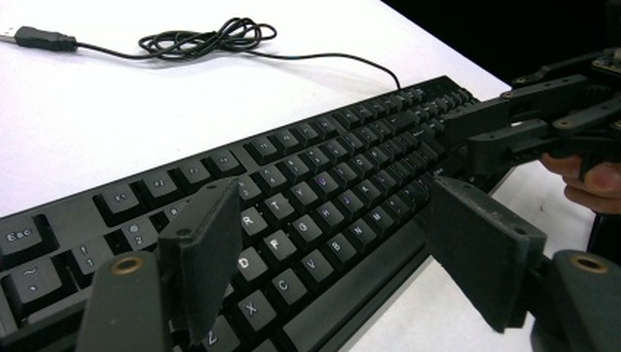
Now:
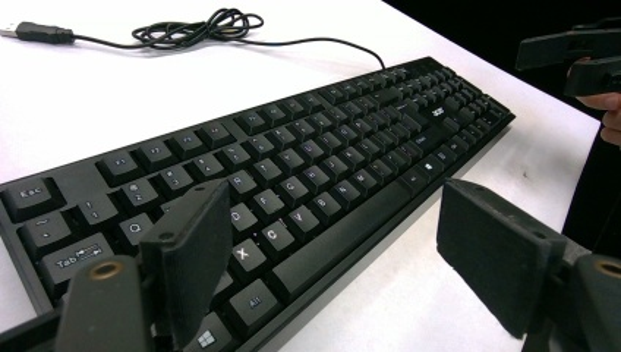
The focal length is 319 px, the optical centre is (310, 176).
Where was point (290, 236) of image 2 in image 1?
[303, 288]
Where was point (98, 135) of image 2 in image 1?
[98, 158]
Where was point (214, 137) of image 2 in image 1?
[223, 167]
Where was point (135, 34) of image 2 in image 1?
[142, 43]
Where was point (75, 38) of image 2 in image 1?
[78, 46]
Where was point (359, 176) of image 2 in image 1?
[375, 215]
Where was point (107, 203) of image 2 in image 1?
[104, 247]
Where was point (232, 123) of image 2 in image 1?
[242, 151]
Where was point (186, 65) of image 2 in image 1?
[194, 78]
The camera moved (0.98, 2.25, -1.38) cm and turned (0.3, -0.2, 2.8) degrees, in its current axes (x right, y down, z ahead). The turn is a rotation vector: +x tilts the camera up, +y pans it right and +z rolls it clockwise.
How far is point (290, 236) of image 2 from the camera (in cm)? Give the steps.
Match in image 1: (303, 288)
Lens distortion: small
Without the rotation = (303, 288) rotated by (-0.3, 0.2, -2.8) degrees = (310, 290)
Parallax in y = 290 - 236 = 54 px
Pixels from centre = 290 - 176 = 114 px
Depth = (focal length × move down - pixels from centre × move ahead) / parallax = (319 × 2.25 - 114 × (-1.38)) / 54 = (717.75 - (-157.32)) / 54 = 875.07 / 54 = 16.2 cm
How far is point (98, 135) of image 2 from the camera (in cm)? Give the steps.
Match in image 1: (98, 158)
Lens distortion: small
Without the rotation = (98, 158) rotated by (-0.3, 0.2, -2.8) degrees = (99, 170)
Parallax in y = 170 - 135 = 35 px
Pixels from centre = 170 - 176 = -6 px
Depth = (focal length × move down - pixels from centre × move ahead) / parallax = (319 × 2.25 - (-6) × (-1.38)) / 35 = (717.75 - 8.28) / 35 = 709.47 / 35 = 20.3 cm
